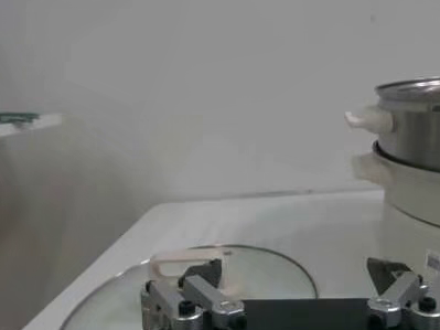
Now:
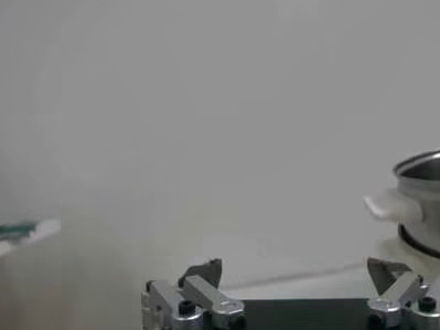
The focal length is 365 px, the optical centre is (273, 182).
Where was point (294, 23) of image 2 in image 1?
out of view
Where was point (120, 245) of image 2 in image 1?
[118, 149]
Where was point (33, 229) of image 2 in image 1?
[36, 117]
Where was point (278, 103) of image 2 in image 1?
[281, 21]
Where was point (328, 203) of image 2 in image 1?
[320, 128]
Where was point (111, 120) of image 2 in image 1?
[114, 23]
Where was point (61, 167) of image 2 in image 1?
[63, 66]
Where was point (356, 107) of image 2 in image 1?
[359, 33]
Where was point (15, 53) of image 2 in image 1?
out of view
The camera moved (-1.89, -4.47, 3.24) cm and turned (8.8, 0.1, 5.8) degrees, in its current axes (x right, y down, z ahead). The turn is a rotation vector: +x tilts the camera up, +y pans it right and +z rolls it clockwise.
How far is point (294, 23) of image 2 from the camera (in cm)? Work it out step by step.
In image 1: out of view, so can't triangulate
Depth by eye: about 63.9 cm
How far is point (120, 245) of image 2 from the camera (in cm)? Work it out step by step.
In image 1: (118, 149)
Lens distortion: small
Corrected for the turn = (118, 149) rotated by (-8.8, -0.1, -5.8) degrees = (117, 221)
Shift in y = 221 - 245 = -24 px
Pixels from centre = 221 - 182 = 39 px
Depth = (focal length * move down - pixels from centre * move ahead) / shift = (365 * (-4.47) - 39 * 3.24) / (-24) = (-1631.55 - 126.36) / (-24) = -1757.91 / (-24) = 73.2 cm
